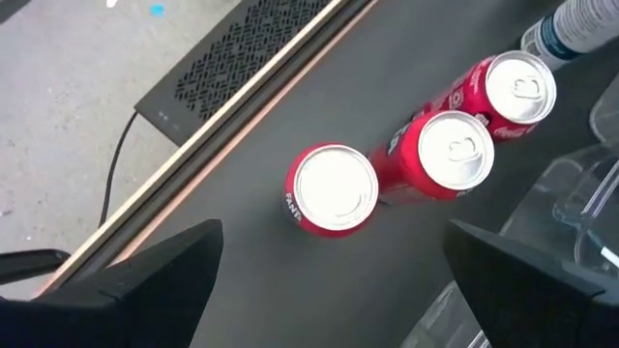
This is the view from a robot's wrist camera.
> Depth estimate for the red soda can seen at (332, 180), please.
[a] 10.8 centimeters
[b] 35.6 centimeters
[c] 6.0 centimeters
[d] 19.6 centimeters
[d] 19.6 centimeters
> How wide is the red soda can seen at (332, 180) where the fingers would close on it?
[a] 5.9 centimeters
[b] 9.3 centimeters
[a] 5.9 centimeters
